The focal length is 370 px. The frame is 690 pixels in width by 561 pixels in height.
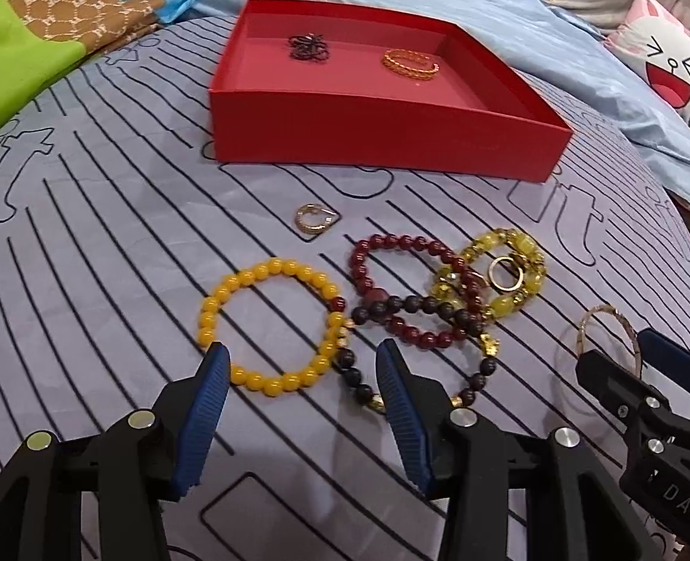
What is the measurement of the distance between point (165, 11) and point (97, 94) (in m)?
0.204

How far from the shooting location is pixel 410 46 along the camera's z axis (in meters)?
0.356

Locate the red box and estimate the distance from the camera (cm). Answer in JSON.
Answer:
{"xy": [384, 140], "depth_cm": 20.0}

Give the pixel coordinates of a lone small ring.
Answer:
[314, 219]

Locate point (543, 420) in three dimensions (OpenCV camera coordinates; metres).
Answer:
(0.096, 0.067, 0.147)

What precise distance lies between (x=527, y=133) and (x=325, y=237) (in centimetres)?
14.9

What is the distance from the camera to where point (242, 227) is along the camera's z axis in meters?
0.178

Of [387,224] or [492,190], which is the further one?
[492,190]

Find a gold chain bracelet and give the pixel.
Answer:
(411, 63)

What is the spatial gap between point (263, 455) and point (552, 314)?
16.4 cm

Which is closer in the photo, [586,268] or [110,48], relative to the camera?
[586,268]

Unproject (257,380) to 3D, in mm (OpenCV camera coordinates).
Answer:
(-33, 39, 134)

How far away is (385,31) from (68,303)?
0.395 meters

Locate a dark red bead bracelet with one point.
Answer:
(411,283)

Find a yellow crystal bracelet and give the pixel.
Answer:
(509, 271)

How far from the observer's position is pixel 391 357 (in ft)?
0.364

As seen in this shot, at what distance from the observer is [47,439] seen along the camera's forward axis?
0.057 metres

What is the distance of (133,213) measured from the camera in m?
0.170

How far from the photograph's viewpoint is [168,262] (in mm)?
159

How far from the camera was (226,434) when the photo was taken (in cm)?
12.3

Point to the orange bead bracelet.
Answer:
(271,322)

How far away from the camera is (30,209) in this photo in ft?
0.512

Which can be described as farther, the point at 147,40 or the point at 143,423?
the point at 147,40
